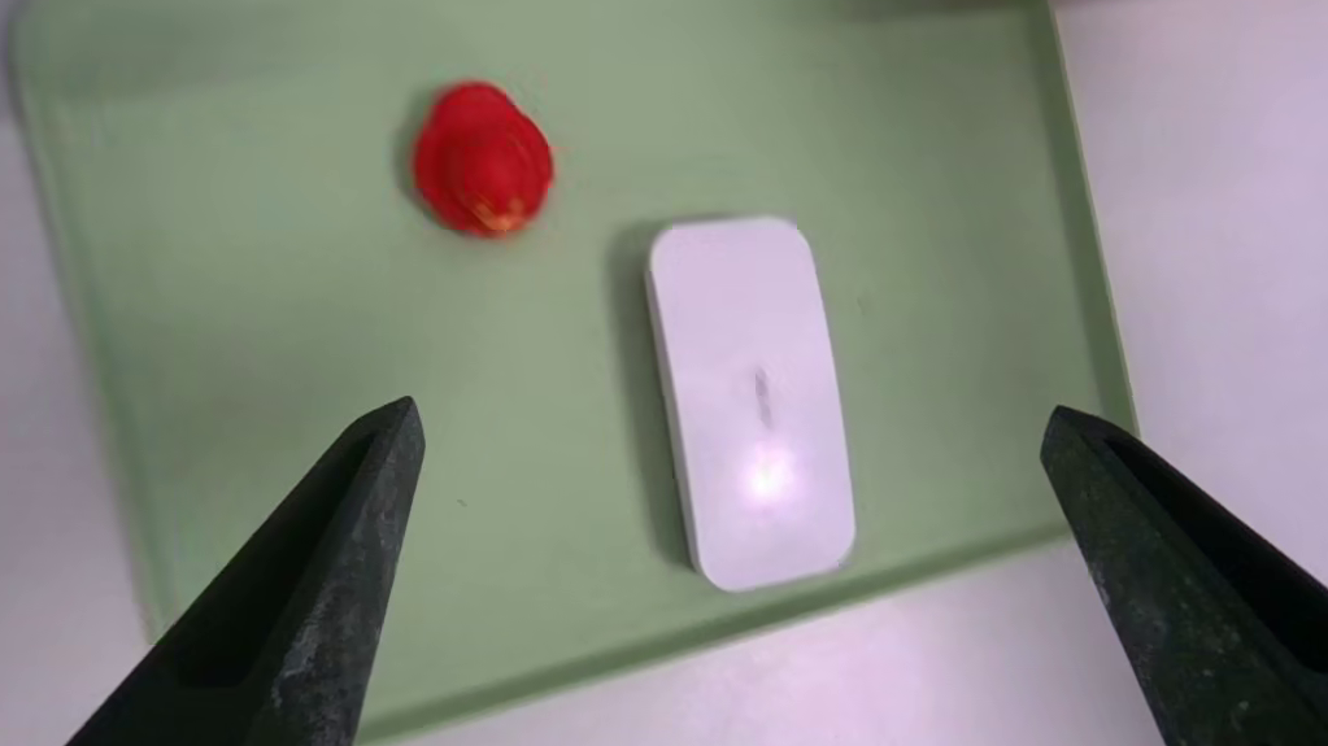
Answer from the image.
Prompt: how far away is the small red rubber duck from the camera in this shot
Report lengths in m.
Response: 0.260 m

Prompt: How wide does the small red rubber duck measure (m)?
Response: 0.048 m

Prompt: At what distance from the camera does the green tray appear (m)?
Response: 0.338 m

